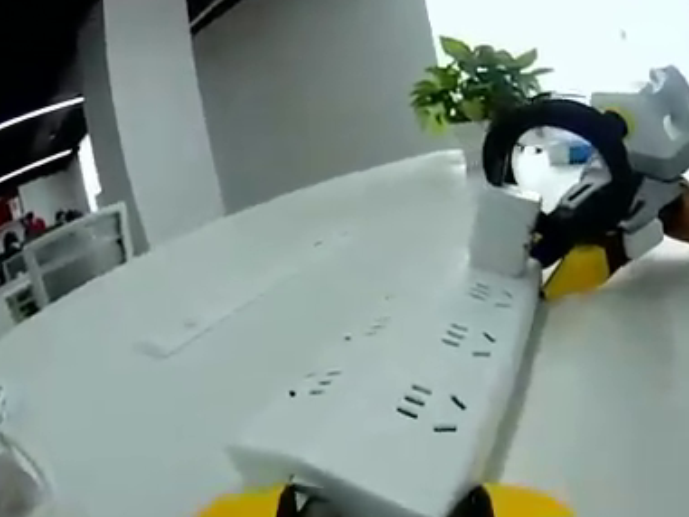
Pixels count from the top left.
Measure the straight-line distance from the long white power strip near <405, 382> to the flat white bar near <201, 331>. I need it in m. 0.217 meters
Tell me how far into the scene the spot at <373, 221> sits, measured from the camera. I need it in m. 0.536 meters
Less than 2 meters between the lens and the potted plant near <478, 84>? Yep
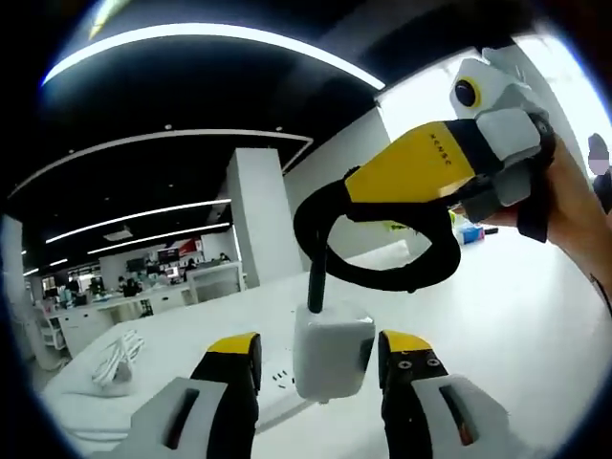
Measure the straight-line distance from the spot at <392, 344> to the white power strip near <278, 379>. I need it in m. 0.142 meters
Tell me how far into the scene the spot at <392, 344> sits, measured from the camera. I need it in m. 0.088 meters
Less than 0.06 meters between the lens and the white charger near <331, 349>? Nope
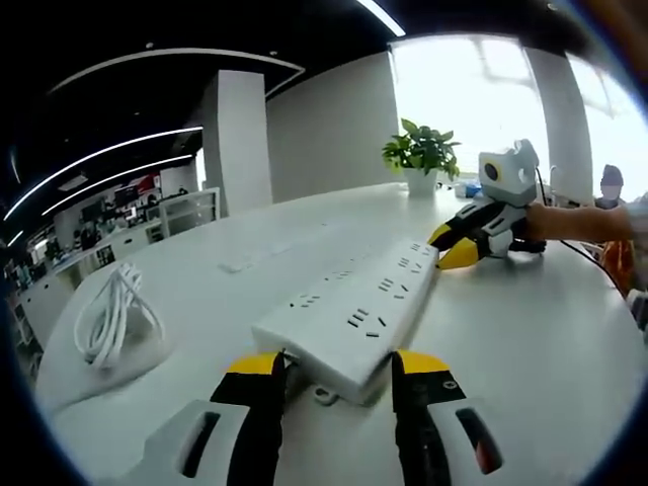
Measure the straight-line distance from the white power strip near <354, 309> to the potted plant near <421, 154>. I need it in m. 0.879 meters
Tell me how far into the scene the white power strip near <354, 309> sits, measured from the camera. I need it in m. 0.135 meters
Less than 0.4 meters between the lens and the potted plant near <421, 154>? Nope
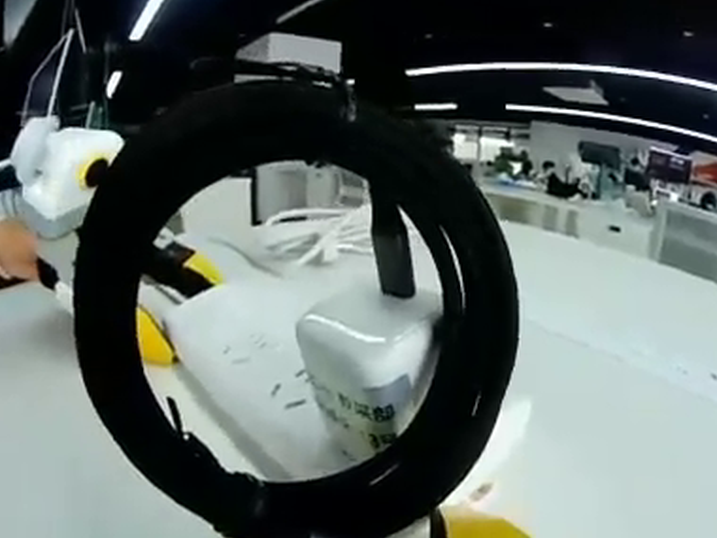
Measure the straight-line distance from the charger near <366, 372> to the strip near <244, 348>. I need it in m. 0.124 meters
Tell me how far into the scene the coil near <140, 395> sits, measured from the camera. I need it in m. 0.073 meters
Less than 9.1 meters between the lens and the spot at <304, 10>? Yep
